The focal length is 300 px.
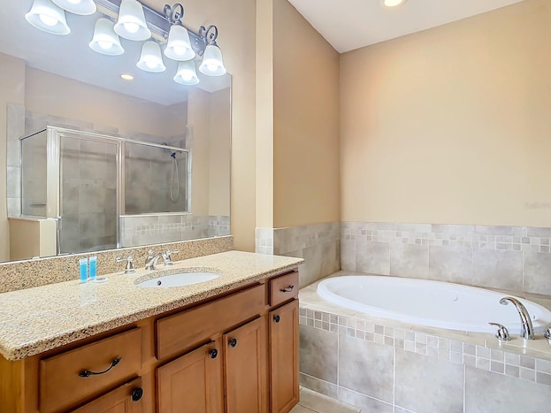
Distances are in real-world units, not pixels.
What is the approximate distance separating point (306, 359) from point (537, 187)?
7.09ft

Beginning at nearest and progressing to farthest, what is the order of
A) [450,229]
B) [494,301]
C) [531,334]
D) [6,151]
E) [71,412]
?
[71,412] → [6,151] → [531,334] → [494,301] → [450,229]

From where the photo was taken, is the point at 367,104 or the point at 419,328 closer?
the point at 419,328

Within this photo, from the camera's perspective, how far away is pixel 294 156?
7.94ft

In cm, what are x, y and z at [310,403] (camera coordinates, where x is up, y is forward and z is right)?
(-123, 190, 22)

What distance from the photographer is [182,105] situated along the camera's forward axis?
1.87 metres

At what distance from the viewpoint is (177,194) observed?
185 centimetres

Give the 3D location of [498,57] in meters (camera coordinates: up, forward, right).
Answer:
(1.20, 2.44, 1.80)

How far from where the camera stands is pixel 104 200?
148 cm

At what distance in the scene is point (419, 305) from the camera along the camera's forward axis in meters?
2.54

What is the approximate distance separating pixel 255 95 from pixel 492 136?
195 cm

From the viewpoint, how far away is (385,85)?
9.59ft

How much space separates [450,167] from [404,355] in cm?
170

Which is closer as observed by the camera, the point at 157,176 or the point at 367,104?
the point at 157,176

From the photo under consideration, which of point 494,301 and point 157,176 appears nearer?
point 157,176

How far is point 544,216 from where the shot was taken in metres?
2.30

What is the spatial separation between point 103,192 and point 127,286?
0.56m

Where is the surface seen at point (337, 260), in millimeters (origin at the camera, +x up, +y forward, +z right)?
(-548, 3082, 629)

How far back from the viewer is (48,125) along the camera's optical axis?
50.1 inches

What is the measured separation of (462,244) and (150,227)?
2469 mm

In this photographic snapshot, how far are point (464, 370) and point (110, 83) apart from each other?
2.29 meters

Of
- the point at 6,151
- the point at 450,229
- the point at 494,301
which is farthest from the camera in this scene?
the point at 450,229

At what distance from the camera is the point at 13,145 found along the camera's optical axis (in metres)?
1.16
